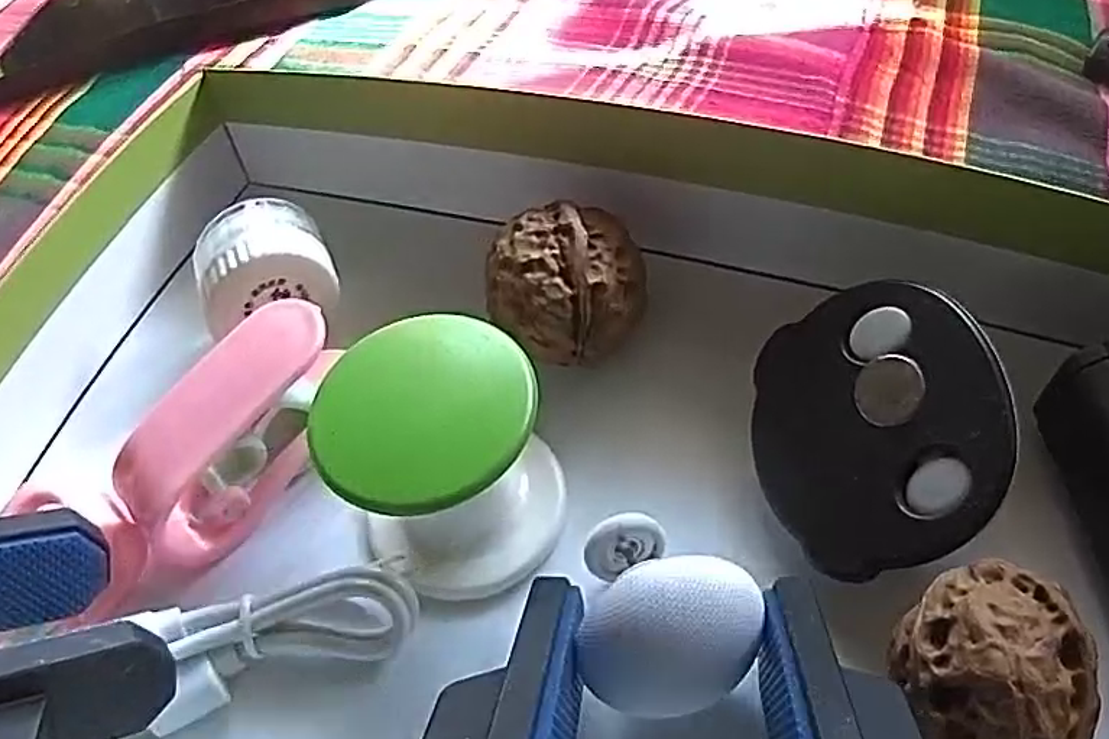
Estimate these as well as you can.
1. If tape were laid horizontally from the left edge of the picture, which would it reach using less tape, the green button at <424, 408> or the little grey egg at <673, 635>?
the green button
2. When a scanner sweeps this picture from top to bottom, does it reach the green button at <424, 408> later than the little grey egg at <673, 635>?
no
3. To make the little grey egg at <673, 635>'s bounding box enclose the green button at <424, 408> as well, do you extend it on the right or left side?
left
